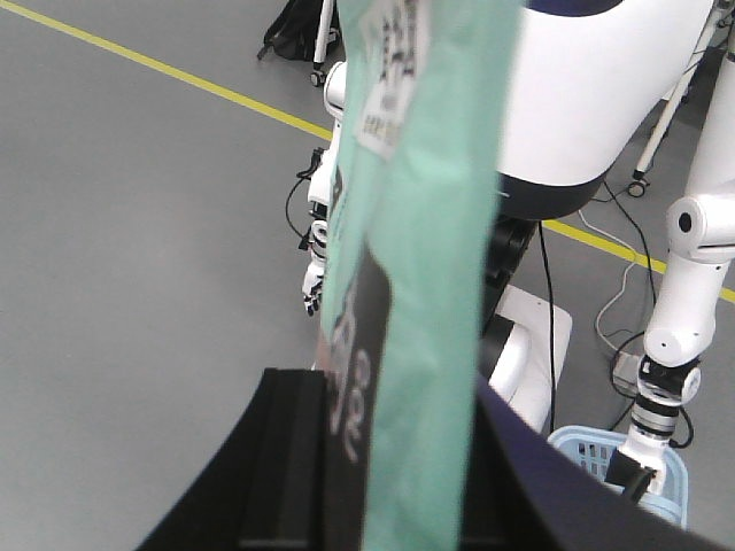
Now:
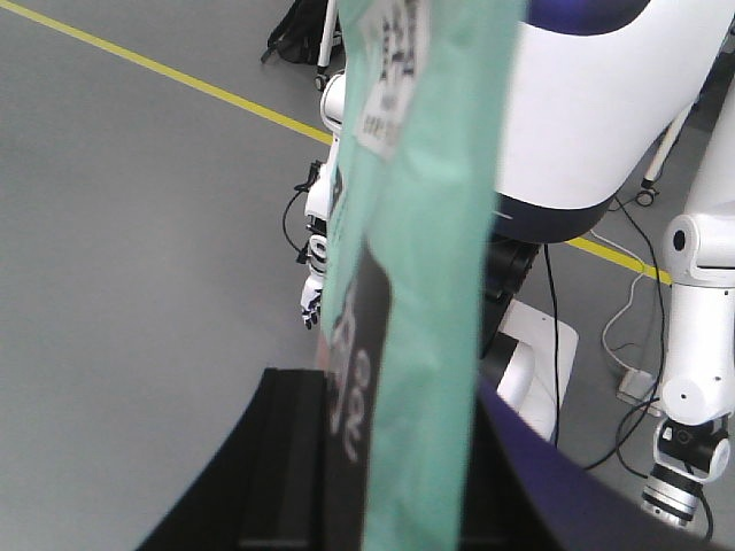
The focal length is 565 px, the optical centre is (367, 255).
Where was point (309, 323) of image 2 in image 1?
[311, 309]
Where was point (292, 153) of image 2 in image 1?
[291, 148]
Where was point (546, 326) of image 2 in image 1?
[541, 310]
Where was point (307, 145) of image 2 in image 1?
[306, 139]
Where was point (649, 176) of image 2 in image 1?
[640, 167]
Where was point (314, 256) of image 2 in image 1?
[316, 242]
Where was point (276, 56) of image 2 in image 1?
[272, 53]
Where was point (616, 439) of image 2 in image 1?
[610, 421]
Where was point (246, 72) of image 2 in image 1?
[243, 70]
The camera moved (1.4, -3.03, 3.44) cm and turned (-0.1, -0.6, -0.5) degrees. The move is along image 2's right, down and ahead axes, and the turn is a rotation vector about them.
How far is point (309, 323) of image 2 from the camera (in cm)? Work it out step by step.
Match in image 1: (311, 309)
Lens distortion: small
Corrected for the turn = (311, 309) rotated by (0.1, 0.6, 0.5) degrees = (317, 307)
Shift in y = 307 - 323 = -16 px
Pixels from centre = 307 - 255 = 52 px
Depth = (focal length × move down - pixels from centre × move ahead) / shift = (565 × (-3.03) - 52 × 3.44) / (-16) = (-1711.95 - 178.88) / (-16) = -1890.83 / (-16) = 118.2 cm
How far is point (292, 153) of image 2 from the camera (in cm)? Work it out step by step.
Match in image 1: (291, 148)
Lens distortion: small
Corrected for the turn = (291, 148) rotated by (0.1, 0.6, 0.5) degrees = (298, 146)
Shift in y = 146 - 153 = -7 px, too small to triangulate
Depth ≈ 206.9 cm
